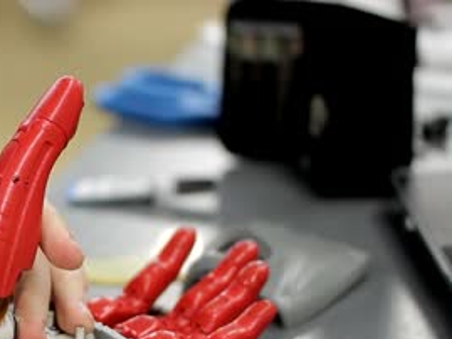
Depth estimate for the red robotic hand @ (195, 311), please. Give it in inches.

That's 34.5 inches.

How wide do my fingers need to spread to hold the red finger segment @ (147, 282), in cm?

About 1.6 centimeters, judging by the image.

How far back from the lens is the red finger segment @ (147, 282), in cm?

Around 90.2 centimeters.

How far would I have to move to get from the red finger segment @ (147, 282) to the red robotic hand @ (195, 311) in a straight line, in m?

Just about 0.038 meters.

